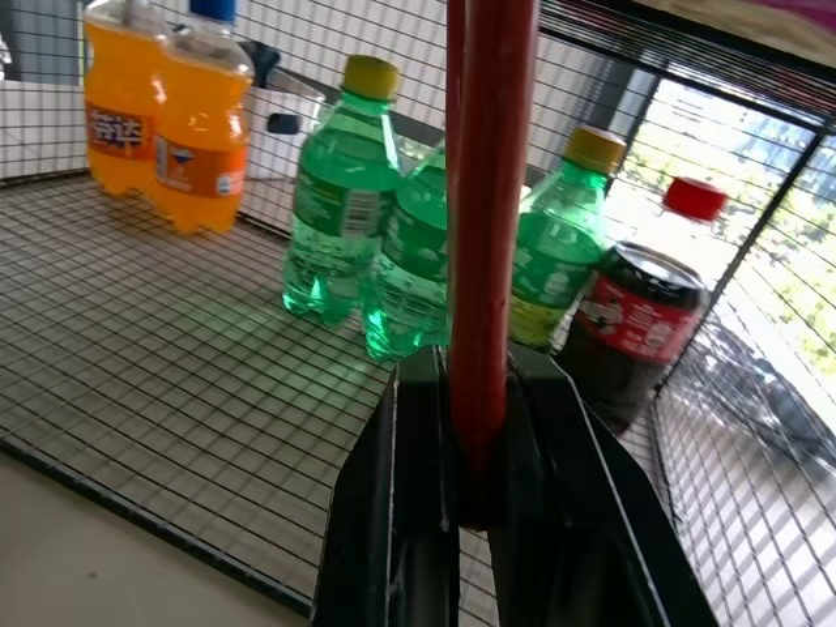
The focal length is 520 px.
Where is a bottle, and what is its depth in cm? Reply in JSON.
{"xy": [346, 182], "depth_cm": 28.7}
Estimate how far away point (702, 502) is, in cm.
28.2
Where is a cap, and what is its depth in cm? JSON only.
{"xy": [370, 77], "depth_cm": 28.2}
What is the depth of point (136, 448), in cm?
21.8
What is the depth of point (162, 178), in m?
0.373
